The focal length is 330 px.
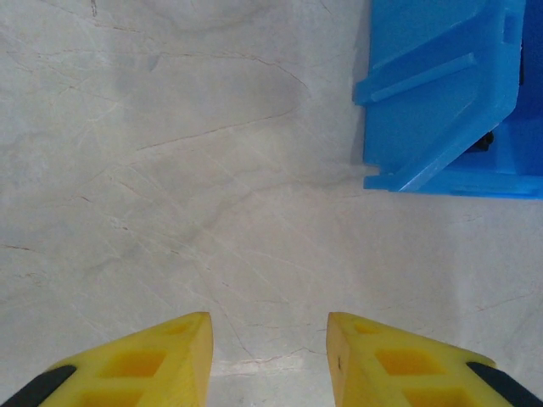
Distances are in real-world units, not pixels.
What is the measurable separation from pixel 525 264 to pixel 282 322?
23.4 centimetres

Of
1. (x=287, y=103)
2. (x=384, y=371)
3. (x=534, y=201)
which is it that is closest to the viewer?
(x=384, y=371)

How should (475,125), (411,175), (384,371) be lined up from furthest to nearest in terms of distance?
(411,175) > (475,125) > (384,371)

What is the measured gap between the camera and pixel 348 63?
0.761 ft

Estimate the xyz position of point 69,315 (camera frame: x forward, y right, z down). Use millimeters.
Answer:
(190, -114, 64)

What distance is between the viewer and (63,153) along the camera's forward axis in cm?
18.4

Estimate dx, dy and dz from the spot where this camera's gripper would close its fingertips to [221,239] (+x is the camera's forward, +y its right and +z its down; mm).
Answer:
(121, -30, -13)

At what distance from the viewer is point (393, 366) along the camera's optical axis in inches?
2.80

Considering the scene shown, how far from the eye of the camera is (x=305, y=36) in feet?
0.73

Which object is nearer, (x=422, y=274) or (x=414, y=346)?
(x=414, y=346)

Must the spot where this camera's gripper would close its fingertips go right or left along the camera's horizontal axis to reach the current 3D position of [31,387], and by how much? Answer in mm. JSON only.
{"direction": "left", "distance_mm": 41}

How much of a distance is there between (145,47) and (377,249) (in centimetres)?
20.6

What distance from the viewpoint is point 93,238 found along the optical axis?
192 millimetres

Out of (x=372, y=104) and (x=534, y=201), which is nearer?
(x=372, y=104)

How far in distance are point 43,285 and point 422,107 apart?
22.7cm

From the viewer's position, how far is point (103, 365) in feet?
0.21

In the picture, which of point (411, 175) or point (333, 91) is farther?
point (333, 91)

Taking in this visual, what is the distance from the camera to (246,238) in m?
0.22

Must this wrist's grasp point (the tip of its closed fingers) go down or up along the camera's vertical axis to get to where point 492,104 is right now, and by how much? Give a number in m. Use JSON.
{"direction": "up", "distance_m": 0.075}

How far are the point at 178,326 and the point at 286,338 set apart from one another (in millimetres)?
168

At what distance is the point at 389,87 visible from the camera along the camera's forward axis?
190 mm

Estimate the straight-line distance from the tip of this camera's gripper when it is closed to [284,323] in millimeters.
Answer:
147

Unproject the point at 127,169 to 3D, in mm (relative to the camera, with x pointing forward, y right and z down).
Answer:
(195, -82, -21)

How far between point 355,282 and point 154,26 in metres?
0.21

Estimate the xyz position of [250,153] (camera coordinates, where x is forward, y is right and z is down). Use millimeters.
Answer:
(216, -10, -33)

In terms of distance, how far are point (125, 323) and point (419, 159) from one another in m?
0.19

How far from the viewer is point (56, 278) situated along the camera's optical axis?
0.614 feet
